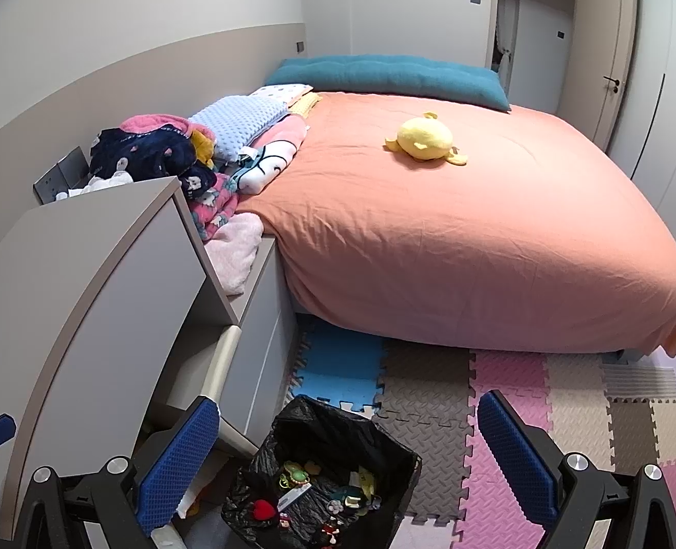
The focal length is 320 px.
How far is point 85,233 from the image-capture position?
0.985 feet

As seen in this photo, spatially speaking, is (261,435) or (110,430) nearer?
(110,430)

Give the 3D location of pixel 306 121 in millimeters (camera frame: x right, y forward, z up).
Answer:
(-131, 1209, 640)

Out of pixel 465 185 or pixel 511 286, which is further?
pixel 465 185

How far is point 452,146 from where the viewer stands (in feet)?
3.310

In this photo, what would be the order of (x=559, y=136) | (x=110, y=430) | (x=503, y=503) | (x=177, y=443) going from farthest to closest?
(x=559, y=136), (x=503, y=503), (x=110, y=430), (x=177, y=443)

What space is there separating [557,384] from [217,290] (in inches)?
41.65

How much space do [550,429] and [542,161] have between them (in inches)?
38.53

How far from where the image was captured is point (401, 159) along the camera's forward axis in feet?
3.082

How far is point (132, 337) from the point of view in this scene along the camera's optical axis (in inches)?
11.92

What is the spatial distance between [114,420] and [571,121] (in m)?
3.574

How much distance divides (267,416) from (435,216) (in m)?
0.667

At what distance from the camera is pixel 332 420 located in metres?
0.642

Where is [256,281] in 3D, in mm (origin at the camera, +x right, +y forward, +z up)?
(-178, 674, -13)

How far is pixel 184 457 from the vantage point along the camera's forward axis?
77 millimetres

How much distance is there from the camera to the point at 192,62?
3.063 ft

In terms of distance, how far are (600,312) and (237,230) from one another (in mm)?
1044

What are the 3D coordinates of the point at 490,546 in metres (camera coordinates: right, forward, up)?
(0.404, 0.523, -0.706)

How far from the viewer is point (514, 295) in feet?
2.436

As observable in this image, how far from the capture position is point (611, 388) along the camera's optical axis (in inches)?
30.92

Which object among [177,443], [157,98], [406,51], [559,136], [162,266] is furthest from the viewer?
[406,51]

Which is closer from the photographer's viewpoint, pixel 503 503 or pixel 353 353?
pixel 503 503

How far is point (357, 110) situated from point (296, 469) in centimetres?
142.1
